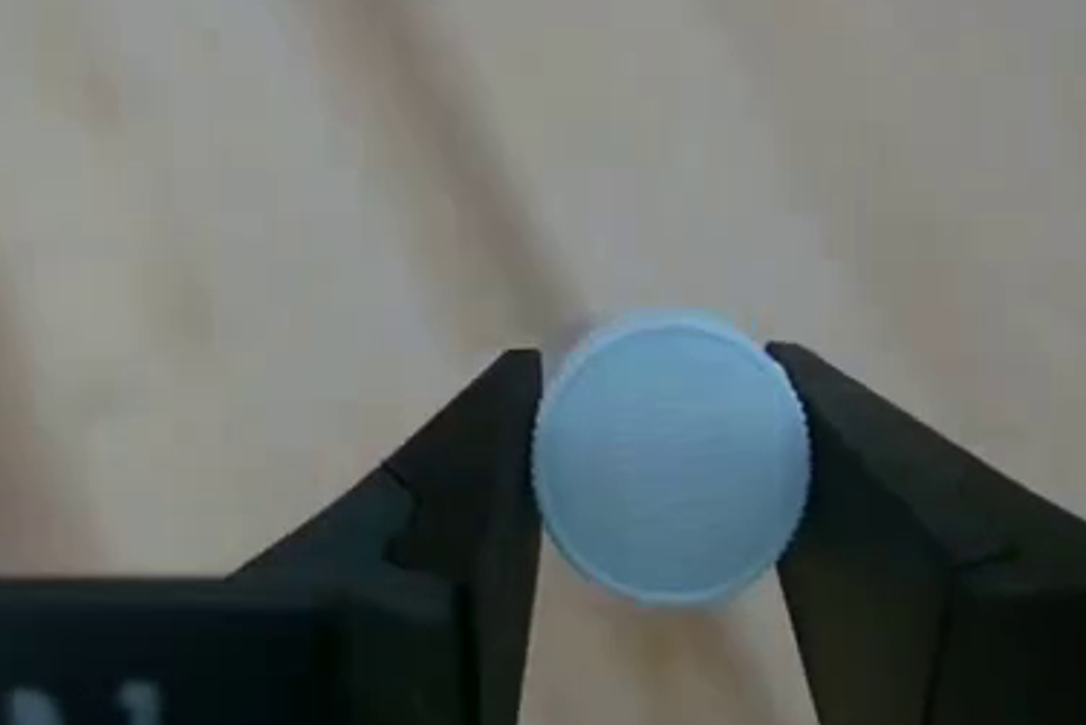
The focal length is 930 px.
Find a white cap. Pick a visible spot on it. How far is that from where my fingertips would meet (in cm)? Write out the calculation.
Where the fingertips would meet: at (644, 388), depth ≈ 10.9 cm
White cap: at (668, 452), depth ≈ 8.3 cm
Forward = object depth - fingertip depth = 8.3 - 10.9 = -2.6 cm
Right of the fingertips ≈ 0.0 cm
Down from the fingertips ≈ 0.1 cm
Distance = √(forward² + right² + down²) = √((-2.6)² + 0.0² + 0.1²) = 2.6 cm
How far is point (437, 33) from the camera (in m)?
0.195
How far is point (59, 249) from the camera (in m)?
0.232
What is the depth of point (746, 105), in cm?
19.2
